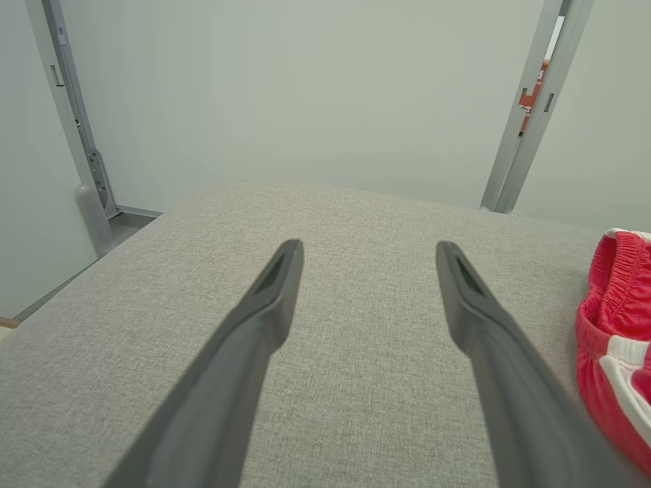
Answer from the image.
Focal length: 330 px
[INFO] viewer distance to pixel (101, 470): 179 mm
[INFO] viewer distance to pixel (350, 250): 332 mm
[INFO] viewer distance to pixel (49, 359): 235 mm
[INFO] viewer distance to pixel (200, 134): 802 mm
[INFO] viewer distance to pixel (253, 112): 742 mm
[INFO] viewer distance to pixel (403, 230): 368 mm
